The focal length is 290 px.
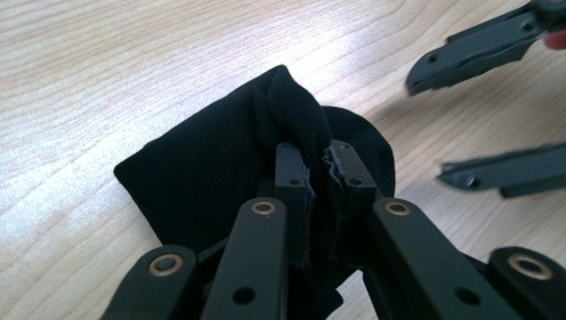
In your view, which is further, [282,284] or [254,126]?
[254,126]

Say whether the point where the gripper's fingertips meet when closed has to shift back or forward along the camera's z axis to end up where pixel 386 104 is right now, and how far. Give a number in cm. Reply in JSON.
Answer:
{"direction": "forward", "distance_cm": 2.9}

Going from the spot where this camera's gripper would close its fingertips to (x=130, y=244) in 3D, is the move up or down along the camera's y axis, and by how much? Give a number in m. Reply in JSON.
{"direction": "down", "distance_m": 0.023}

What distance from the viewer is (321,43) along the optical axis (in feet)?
0.45

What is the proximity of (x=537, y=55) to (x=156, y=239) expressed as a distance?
237 mm

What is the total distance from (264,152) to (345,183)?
0.03m

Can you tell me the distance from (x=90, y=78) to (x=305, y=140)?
8.4 cm

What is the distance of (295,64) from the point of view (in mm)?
131

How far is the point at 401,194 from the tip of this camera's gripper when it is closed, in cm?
5.3

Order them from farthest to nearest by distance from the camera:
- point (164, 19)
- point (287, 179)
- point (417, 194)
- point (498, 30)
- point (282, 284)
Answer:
point (417, 194), point (164, 19), point (498, 30), point (287, 179), point (282, 284)

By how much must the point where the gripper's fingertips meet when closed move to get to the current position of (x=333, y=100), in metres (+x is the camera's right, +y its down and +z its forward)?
(0.013, -0.035, 0.021)

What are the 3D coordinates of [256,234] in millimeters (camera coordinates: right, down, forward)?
(-6, 16, 61)

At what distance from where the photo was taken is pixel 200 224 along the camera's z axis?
0.297 ft

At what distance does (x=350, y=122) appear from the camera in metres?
0.11

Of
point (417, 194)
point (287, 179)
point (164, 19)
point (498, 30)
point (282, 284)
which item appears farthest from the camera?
point (417, 194)

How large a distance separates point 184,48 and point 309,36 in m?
0.06

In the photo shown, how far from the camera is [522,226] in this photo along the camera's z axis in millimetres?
157

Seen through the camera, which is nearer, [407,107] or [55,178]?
[55,178]

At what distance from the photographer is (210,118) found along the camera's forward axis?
0.09 meters

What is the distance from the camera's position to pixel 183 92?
11.6cm

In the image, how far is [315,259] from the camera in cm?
9.2

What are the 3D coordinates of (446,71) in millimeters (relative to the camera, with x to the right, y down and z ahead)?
(59, -32, 105)

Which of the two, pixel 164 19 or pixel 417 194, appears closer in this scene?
pixel 164 19

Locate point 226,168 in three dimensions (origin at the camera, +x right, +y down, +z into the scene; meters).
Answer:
(-0.018, 0.003, 0.090)

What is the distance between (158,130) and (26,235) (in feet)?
0.18

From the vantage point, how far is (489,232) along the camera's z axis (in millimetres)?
150
